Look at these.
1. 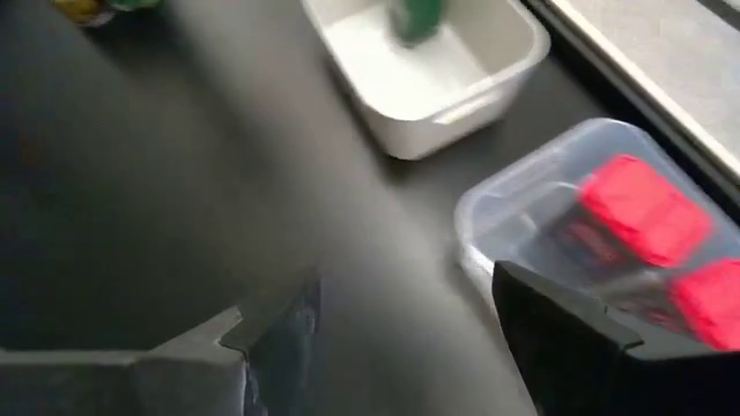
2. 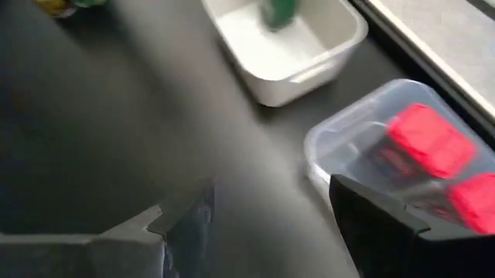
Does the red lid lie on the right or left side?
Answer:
right
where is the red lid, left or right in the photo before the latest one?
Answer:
right
